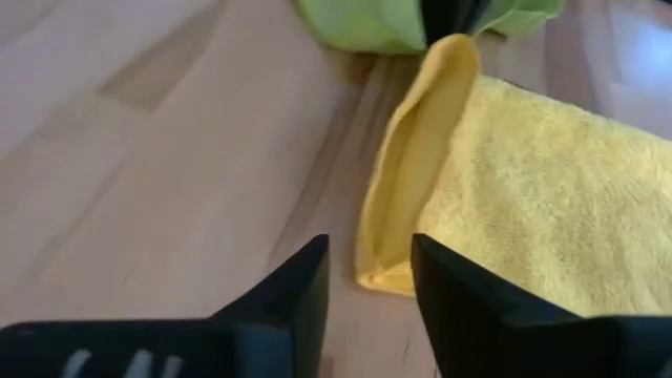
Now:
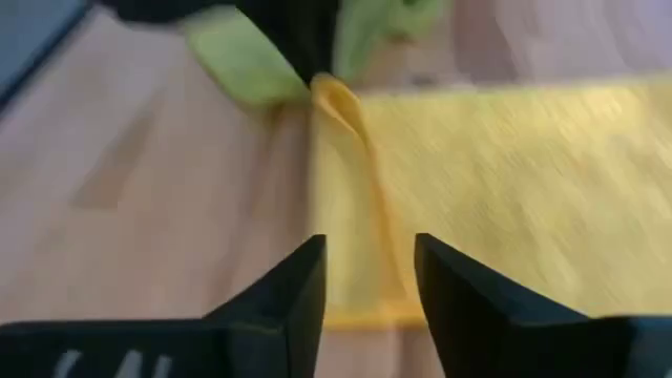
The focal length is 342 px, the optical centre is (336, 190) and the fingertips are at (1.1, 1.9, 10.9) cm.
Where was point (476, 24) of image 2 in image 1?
[566, 49]
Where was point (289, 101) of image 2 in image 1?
[383, 56]
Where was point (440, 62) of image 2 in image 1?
[529, 72]
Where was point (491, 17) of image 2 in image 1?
[579, 50]
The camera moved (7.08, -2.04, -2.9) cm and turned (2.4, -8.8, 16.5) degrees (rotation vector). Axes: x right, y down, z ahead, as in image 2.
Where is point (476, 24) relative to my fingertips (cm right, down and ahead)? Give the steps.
Match in image 1: (566, 49)
Lens distortion: small
Without the rotation = (566, 49) rotated by (-2.4, 8.8, -16.5) degrees = (589, -22)
Disparity in x = 589 − 476 = 113 px
Pixels from centre = 589 − 336 = 253 px
Depth = (focal length × move right − pixels from centre × move ahead) / disparity = (342 × 7.08 − 253 × (-2.9)) / 113 = (2421.36 − (-733.7)) / 113 = 3155.06 / 113 = 27.9 cm
Right of the camera ≈ 11.5 cm
Down from the camera ≈ -13.7 cm
Offset = (right, down, depth) − fingertips = (11.5, -13.7, 27.9) − (1.1, 1.9, 10.9) = (10.4, -15.6, 17.0) cm
Is that point where the fingertips would close? no
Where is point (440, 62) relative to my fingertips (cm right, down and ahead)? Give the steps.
Match in image 1: (529, 72)
Lens distortion: small
Without the rotation = (529, 72) rotated by (-2.4, 8.8, -16.5) degrees = (555, 16)
Disparity in x = 555 − 440 = 115 px
Pixels from centre = 555 − 336 = 219 px
Depth = (focal length × move right − pixels from centre × move ahead) / disparity = (342 × 7.08 − 219 × (-2.9)) / 115 = (2421.36 − (-635.1)) / 115 = 3056.46 / 115 = 26.6 cm
Right of the camera = (x − centre x) × depth / focal length = (440 − 336) × 26.6 / 342 = 8.1 cm
Down from the camera = (y − centre y) × depth / focal length = (62 − 190) × 26.6 / 342 = -10.0 cm
Offset = (right, down, depth) − fingertips = (8.1, -10.0, 26.6) − (1.1, 1.9, 10.9) = (7.0, -11.9, 15.7) cm
Is that point where the fingertips would close? no
